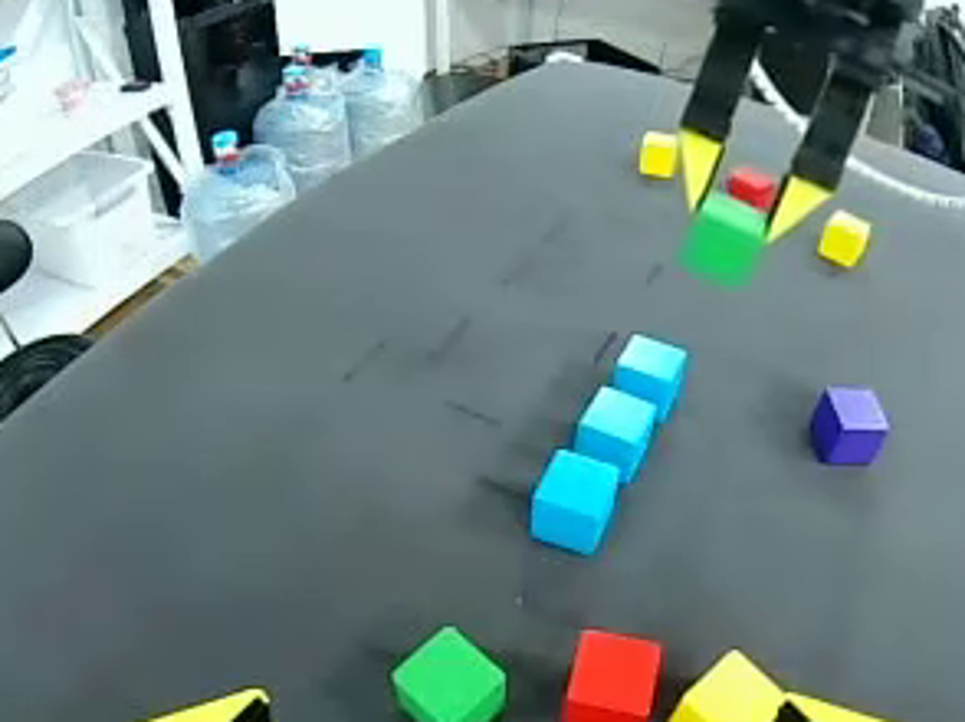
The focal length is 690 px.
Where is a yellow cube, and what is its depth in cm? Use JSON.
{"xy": [727, 713], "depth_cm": 22.5}
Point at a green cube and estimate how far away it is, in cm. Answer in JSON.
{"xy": [448, 684], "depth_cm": 23.3}
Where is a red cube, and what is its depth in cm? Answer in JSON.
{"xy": [615, 667], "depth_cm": 23.9}
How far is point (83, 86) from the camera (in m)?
1.30
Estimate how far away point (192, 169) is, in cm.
148.9
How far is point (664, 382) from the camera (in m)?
0.34
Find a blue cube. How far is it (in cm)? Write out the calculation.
Pixel: (572, 500)
Endpoints: (558, 547), (588, 456)
Size in the image = √((588 − 558)² + (547 − 456)²) = 96 px
True size ≈ 4.2 cm
Depth = focal length × true size / size in the image = 690 × 4.2 / 96 = 30.2 cm
